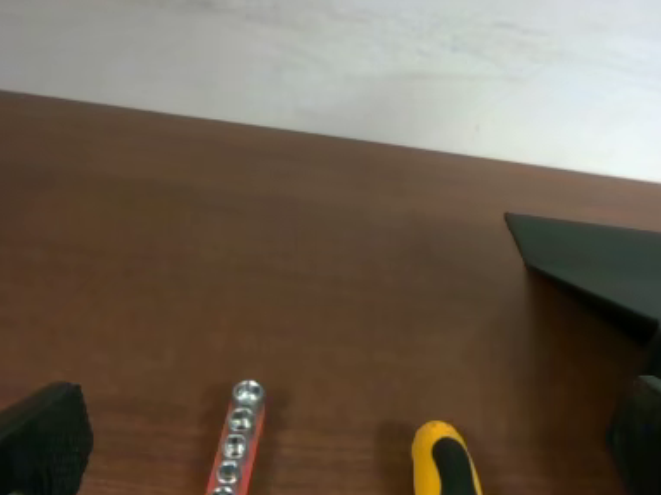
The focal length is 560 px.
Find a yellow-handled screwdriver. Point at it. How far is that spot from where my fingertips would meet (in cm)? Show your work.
Where the fingertips would meet: at (353, 409), depth ≈ 9.5 cm
Yellow-handled screwdriver: at (447, 478), depth ≈ 24.3 cm
Forward = object depth - fingertip depth = 24.3 - 9.5 = 14.8 cm
Right of the fingertips ≈ 3.9 cm
Down from the fingertips ≈ 8.3 cm
Total distance = sqrt(forward^2 + right^2 + down^2) = sqrt(14.8^2 + 3.9^2 + 8.3^2) = 17.4 cm
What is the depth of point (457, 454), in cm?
25.5
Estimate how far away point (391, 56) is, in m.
0.59
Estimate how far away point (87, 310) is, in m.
0.34
